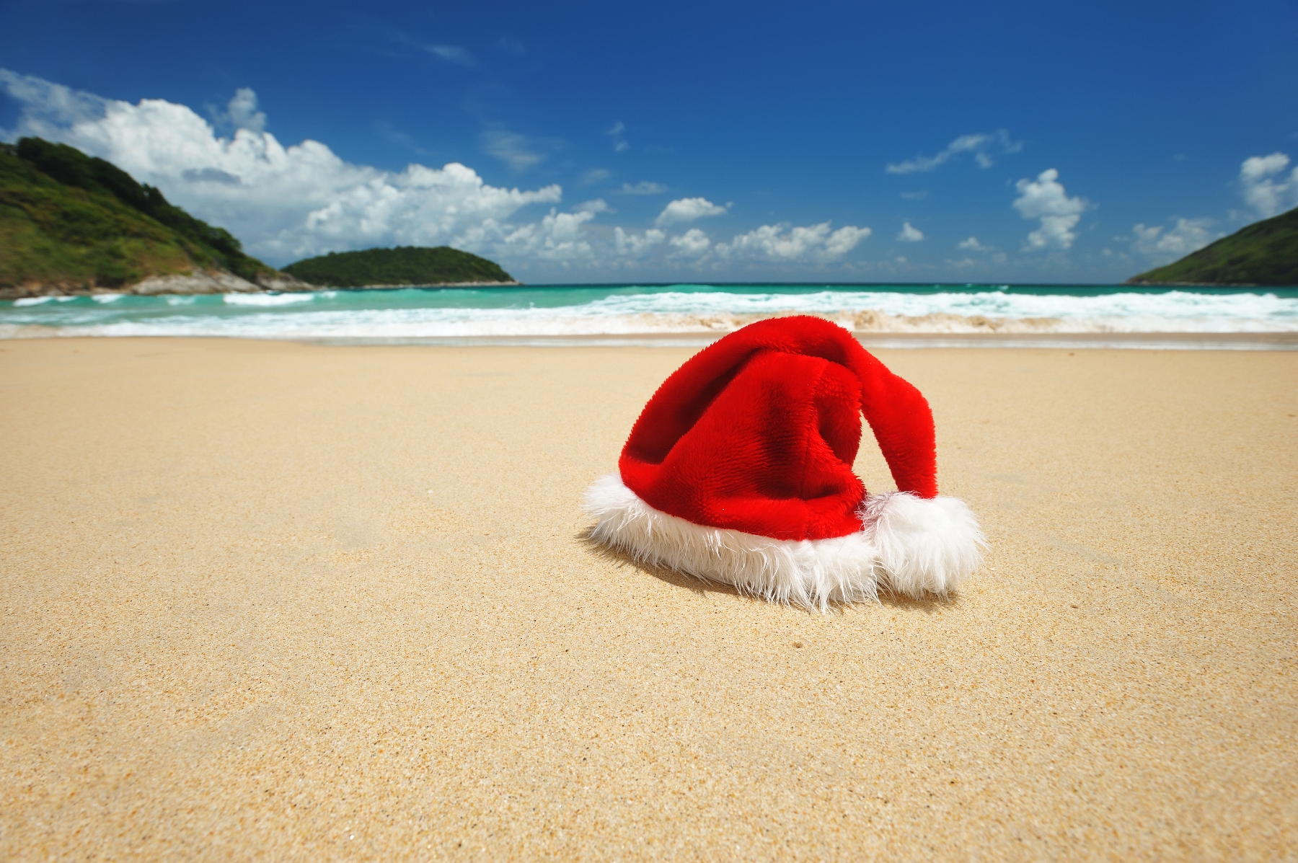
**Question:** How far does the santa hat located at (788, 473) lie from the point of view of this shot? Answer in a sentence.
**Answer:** The camera is separated from the santa hat located at (788, 473) by 609mm.

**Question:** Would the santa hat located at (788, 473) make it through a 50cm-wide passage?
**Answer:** Yes.

